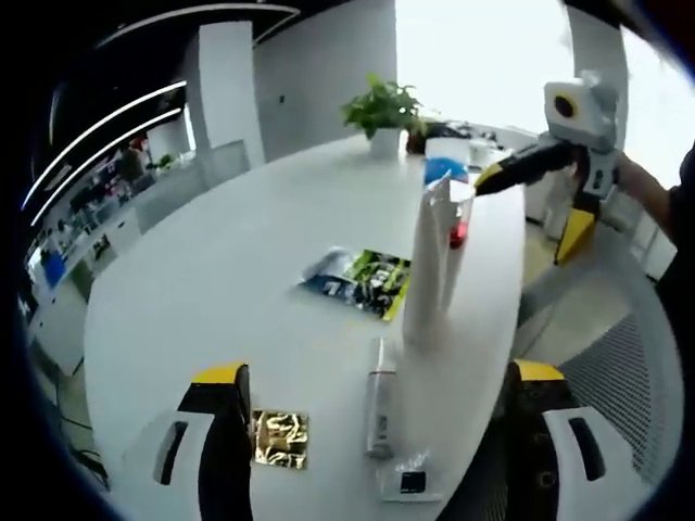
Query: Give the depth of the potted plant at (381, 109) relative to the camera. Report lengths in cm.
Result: 77.0 centimetres
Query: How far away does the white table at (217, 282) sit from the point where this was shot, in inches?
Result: 13.7 inches
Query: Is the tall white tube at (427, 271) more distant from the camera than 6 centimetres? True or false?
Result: True
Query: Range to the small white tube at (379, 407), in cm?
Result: 17.3 centimetres
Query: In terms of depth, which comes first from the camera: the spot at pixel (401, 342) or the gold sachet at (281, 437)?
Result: The gold sachet at (281, 437)
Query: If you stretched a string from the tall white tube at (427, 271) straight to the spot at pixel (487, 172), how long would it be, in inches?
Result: 5.7 inches
